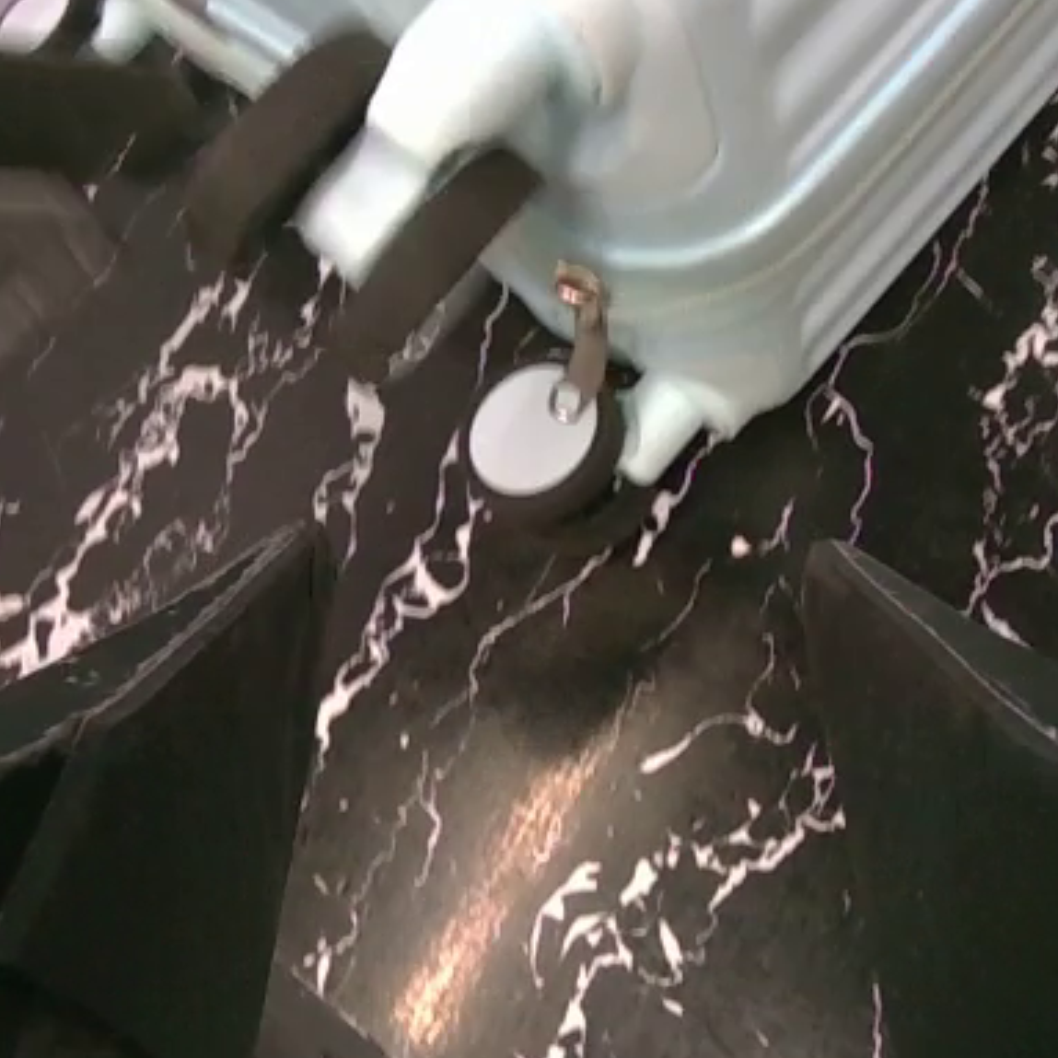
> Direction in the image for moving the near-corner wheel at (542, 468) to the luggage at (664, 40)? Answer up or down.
up
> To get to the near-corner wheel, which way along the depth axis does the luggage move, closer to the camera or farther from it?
farther
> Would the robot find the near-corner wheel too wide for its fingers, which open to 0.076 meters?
Nope
